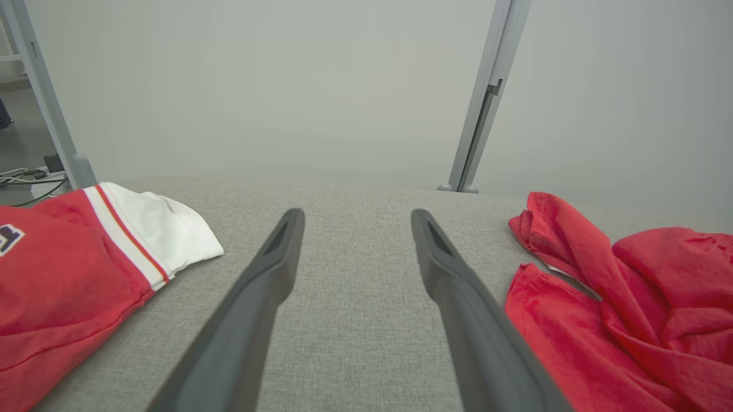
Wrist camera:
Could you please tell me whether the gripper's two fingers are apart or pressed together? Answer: The gripper's two fingers are apart.
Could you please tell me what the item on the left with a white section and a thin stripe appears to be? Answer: A red and white garment
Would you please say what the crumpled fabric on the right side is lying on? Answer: A grey, fabric-like surface
What's the range from the camera to the surface at (77, 300), in centimeters? Answer: About 16.2 cm.
Which lies at the greater depth: the surface at (369, 166) or the garment seen at (625, 309)? Answer: The surface at (369, 166).
Which of the surface at (318, 359) and the surface at (562, 245) is the camera farther from? Answer: The surface at (562, 245).
